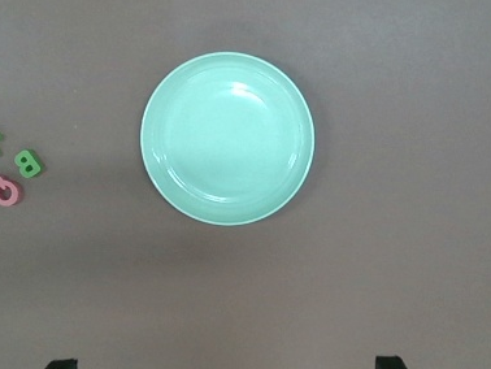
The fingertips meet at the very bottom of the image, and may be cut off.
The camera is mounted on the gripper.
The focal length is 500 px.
Query: How far should the fingers shift up or down, in the wrist frame, to be in line with the green plate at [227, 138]?
Result: Up by 6.3 cm.
Query: If the end effector travels 20 cm straight along where it's pointed, does it stop short of the green plate? True or false?
Result: True.
